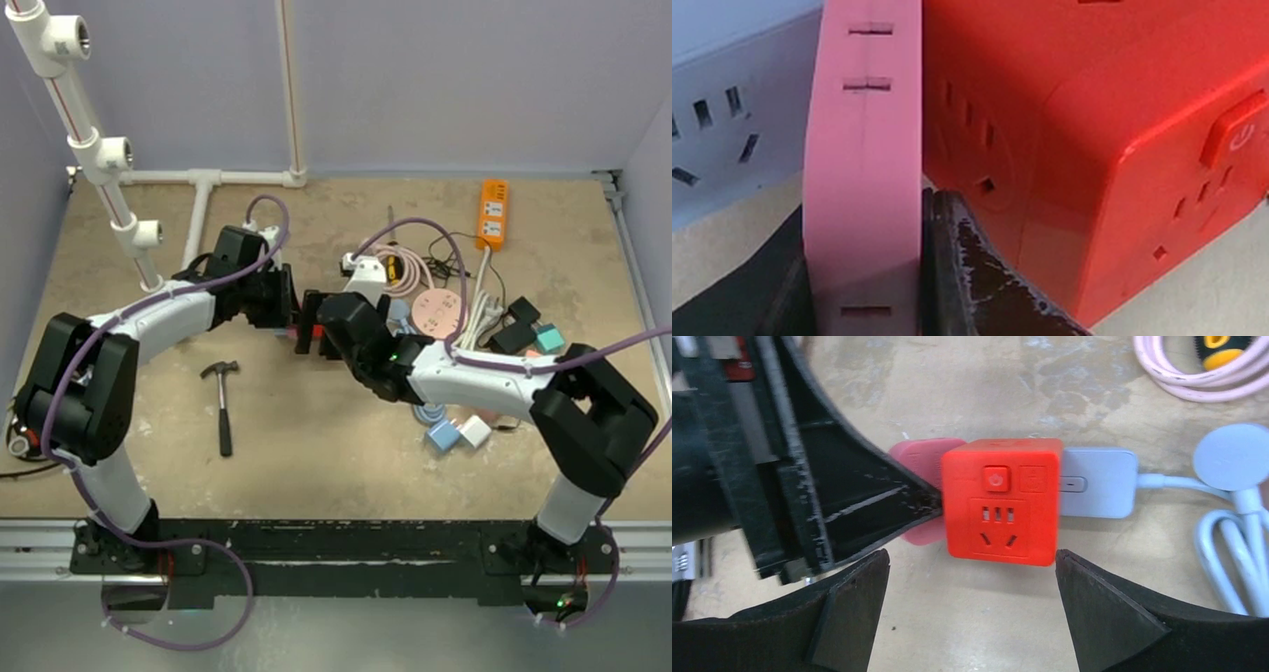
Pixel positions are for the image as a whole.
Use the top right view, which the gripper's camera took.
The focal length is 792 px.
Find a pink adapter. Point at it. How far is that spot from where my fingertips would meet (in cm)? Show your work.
Where the fingertips would meet: pixel (885, 203), depth ≈ 14.8 cm
Pink adapter: pixel (867, 123), depth ≈ 11.3 cm
Forward = object depth - fingertip depth = 11.3 - 14.8 = -3.5 cm
Right of the fingertips ≈ -0.1 cm
Down from the fingertips ≈ -1.7 cm
Total distance = √(forward² + right² + down²) = √((-3.5)² + (-0.1)² + (-1.7)²) = 3.9 cm
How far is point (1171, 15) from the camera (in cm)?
13.3
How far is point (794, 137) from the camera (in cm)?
15.7
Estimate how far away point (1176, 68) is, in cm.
12.5
